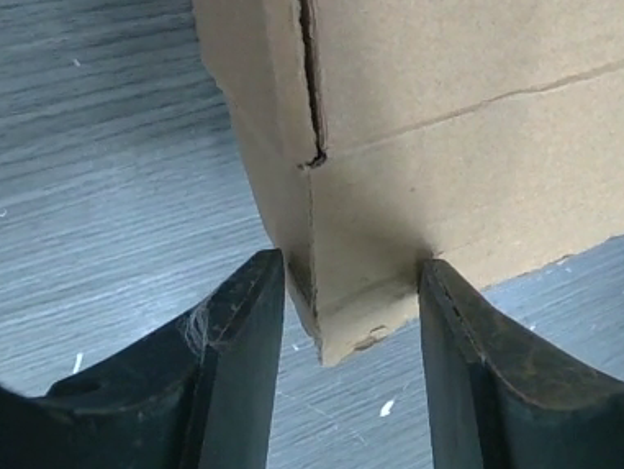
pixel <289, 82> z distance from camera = 10.2 centimeters.
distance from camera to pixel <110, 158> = 16.4 centimeters.
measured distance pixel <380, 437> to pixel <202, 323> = 21.2 centimeters.
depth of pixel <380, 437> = 29.3 centimeters.
